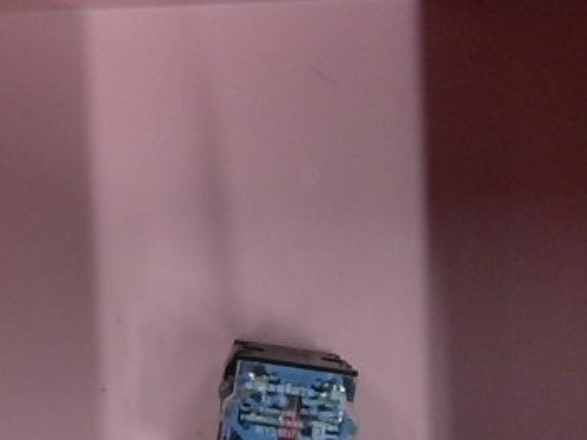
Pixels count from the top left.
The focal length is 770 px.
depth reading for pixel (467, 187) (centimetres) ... 21.8
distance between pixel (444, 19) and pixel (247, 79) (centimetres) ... 5.5
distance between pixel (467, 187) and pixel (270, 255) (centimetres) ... 5.6
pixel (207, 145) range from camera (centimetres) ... 21.0
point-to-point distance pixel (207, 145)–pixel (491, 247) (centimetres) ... 8.2
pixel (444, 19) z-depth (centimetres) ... 21.5
